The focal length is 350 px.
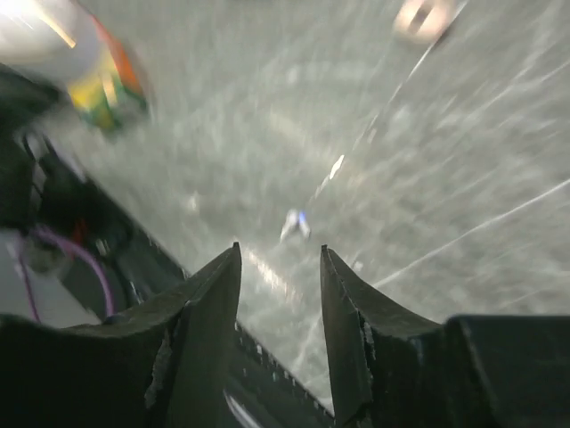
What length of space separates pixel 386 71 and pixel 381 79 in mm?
11

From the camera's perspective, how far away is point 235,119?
42.8cm

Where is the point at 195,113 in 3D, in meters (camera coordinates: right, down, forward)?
(-0.122, -0.125, 0.443)

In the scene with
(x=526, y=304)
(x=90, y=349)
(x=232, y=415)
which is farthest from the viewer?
(x=232, y=415)

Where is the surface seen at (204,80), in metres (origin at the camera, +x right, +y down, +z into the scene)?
(-0.111, -0.168, 0.446)

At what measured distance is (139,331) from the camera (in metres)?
0.06

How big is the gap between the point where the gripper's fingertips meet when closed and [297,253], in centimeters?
23.7

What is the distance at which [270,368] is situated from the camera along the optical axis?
0.37 meters

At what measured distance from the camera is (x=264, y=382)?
37.2 cm

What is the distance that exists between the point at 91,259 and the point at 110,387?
17.37 inches

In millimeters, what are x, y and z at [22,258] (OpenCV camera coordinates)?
(-369, 63, 475)

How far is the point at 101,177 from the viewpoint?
46.7 cm

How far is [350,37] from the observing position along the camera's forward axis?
1.328 ft

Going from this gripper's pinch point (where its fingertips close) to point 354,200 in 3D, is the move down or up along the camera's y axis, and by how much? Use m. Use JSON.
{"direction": "up", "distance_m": 0.031}

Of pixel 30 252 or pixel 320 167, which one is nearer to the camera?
pixel 320 167

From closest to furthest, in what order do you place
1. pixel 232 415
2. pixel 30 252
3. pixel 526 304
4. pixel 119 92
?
pixel 526 304 < pixel 232 415 < pixel 119 92 < pixel 30 252

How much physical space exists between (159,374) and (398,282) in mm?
325

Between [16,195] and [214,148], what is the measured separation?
0.680 ft

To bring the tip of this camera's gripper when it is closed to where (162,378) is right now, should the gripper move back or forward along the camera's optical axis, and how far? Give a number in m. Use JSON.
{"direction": "back", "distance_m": 0.088}

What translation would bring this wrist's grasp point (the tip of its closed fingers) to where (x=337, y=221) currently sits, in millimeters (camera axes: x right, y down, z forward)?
(55, -8, 230)

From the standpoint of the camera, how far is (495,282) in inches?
13.09

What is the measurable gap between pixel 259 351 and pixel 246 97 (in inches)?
11.65

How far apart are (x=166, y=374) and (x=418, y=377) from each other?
0.04 meters

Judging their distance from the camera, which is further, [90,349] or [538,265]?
[538,265]

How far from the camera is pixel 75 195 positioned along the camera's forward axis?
438mm

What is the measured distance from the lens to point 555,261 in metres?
0.32

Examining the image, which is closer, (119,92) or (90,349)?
(90,349)
